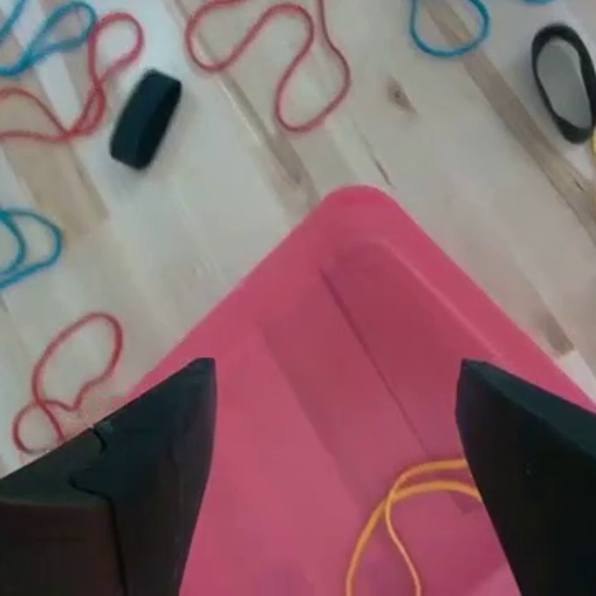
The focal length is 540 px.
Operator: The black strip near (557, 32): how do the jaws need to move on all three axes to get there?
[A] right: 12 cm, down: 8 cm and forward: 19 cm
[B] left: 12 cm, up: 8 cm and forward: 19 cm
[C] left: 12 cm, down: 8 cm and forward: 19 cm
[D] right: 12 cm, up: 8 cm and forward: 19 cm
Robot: D
